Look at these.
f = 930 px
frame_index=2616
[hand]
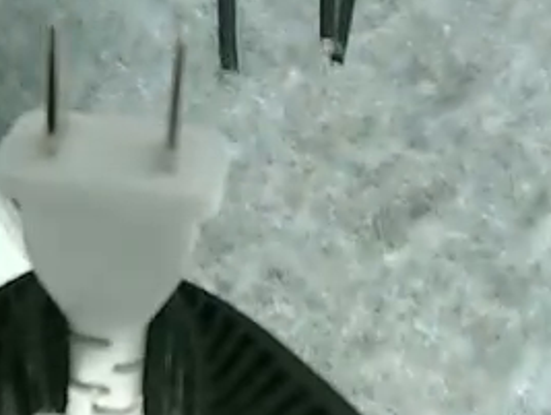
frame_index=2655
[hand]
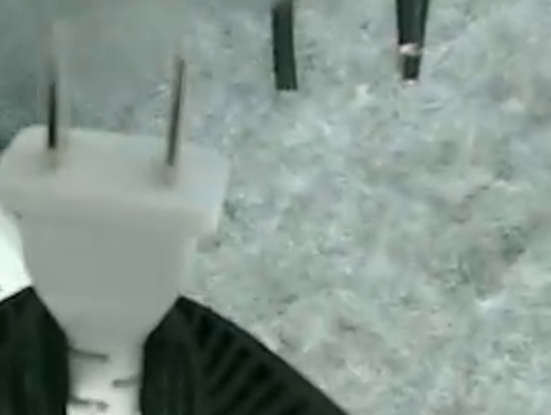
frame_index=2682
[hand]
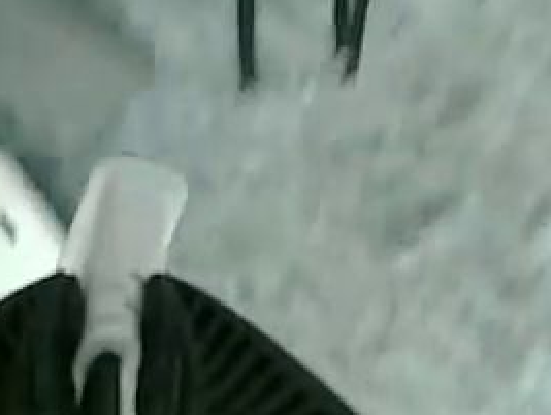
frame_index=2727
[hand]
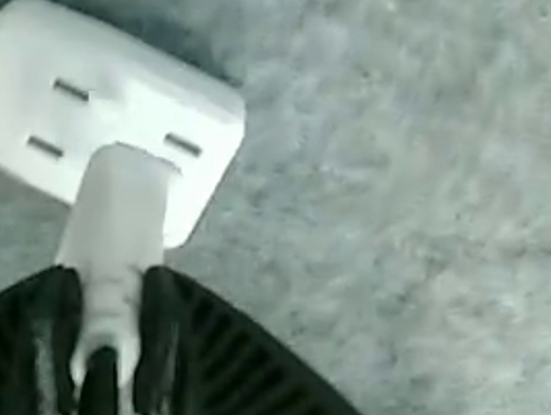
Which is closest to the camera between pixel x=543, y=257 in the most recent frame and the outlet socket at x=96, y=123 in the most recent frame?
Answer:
The outlet socket at x=96, y=123 in the most recent frame
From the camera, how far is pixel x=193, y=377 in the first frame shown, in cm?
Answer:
Approx. 11.1 centimetres
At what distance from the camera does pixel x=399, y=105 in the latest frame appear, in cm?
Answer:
Approx. 18.1 centimetres
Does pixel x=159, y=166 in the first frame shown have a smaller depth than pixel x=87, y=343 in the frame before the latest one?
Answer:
Yep
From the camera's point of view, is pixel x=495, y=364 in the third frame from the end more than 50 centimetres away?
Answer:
Nope
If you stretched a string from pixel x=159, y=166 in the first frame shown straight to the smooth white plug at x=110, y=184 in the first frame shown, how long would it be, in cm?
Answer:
Approx. 0.5 centimetres
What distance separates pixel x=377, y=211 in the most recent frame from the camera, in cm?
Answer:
Approx. 19.0 centimetres
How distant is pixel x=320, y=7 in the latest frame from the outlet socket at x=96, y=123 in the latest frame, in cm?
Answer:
Approx. 4.7 centimetres
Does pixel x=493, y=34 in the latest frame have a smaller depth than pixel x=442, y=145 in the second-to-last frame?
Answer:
Yep
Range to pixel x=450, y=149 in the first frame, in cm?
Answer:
Approx. 23.8 centimetres
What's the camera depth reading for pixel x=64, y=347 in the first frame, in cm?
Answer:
Approx. 11.3 centimetres
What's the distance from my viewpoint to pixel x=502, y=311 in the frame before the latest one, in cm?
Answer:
Approx. 25.9 centimetres
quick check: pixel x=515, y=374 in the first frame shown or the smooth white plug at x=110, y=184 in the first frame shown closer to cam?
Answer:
The smooth white plug at x=110, y=184 in the first frame shown
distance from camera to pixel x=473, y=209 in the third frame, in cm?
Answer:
Approx. 25.7 centimetres
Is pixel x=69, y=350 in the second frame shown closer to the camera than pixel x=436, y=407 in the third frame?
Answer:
Yep
